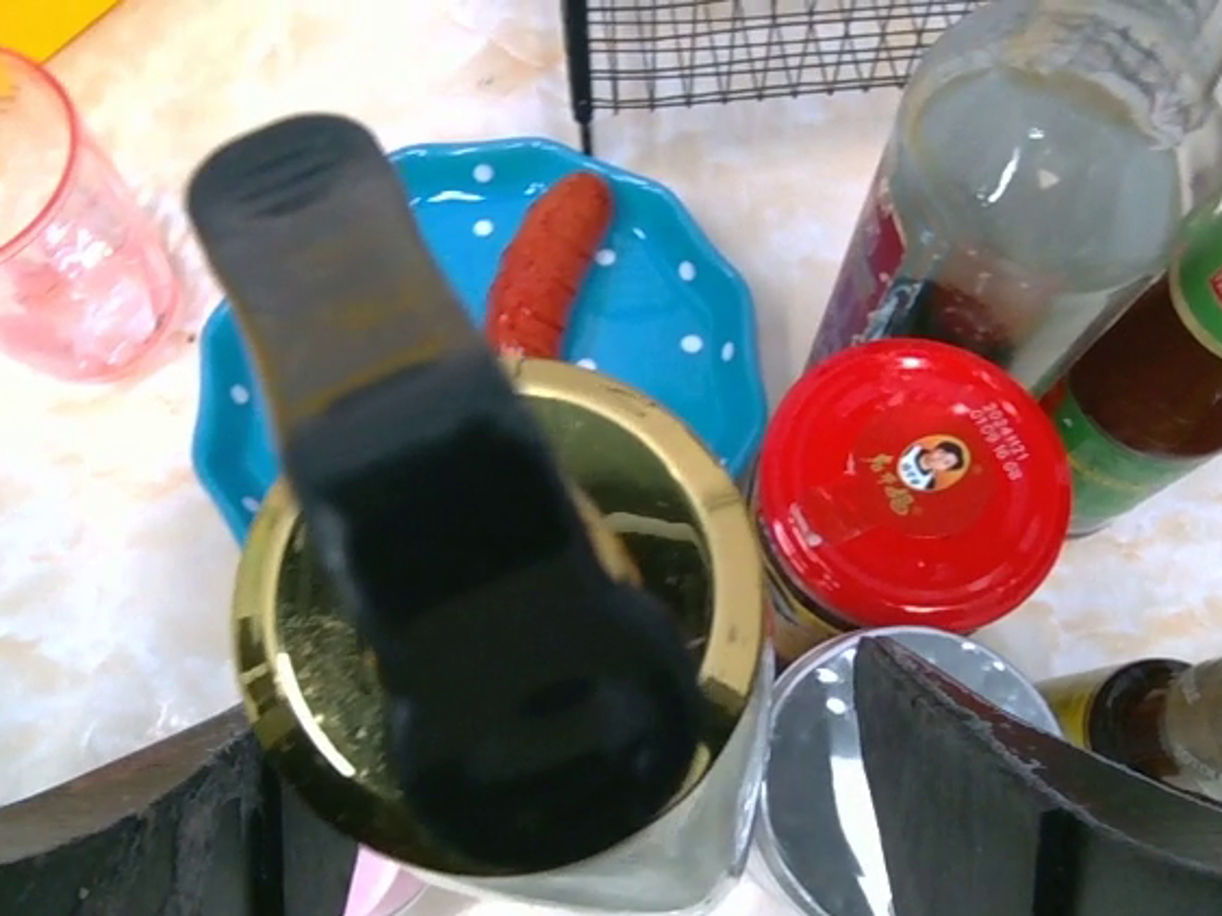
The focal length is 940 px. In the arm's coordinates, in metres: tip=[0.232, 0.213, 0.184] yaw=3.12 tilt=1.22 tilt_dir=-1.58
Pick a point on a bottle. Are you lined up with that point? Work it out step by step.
Bottle: at (1060, 150)
Going straight down, the gripper lands at: (618, 656)
Gap right in the image ≈ 0.079 m
Gap up in the image ≈ 0.092 m
Image right, in the arm's axes = (cos(yaw), sin(yaw)) = (cos(3.12), sin(3.12)) = (-1.000, 0.022)
Image up, in the arm's axes = (-sin(yaw), cos(yaw)) = (-0.022, -1.000)
Move = gap right × image right + gap up × image up = 0.079 × (-1.000, 0.022) + 0.092 × (-0.022, -1.000) = (-0.081, -0.090) m
Target = tip + move = (0.232, 0.213) + (-0.081, -0.090) = (0.151, 0.123) m
Length of the move = √((-0.081)² + (-0.090)²) = 0.121 m
Lined up (within 0.02 m)? 0.121 ≥ 0.02, so no
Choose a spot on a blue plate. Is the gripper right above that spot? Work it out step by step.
Blue plate: at (665, 324)
Going straight down, the gripper lands at: (618, 656)
Gap right in the image ≈ 0.009 m
Gap up in the image ≈ 0.157 m
Image right, in the arm's axes = (cos(yaw), sin(yaw)) = (cos(3.12), sin(3.12)) = (-1.000, 0.022)
Image up, in the arm's axes = (-sin(yaw), cos(yaw)) = (-0.022, -1.000)
Move = gap right × image right + gap up × image up = 0.009 × (-1.000, 0.022) + 0.157 × (-0.022, -1.000) = (-0.012, -0.157) m
Target = tip + move = (0.232, 0.213) + (-0.012, -0.157) = (0.220, 0.056) m
Length of the move = √((-0.012)² + (-0.157)²) = 0.157 m
Lined up (within 0.02 m)? 0.157 ≥ 0.02, so no
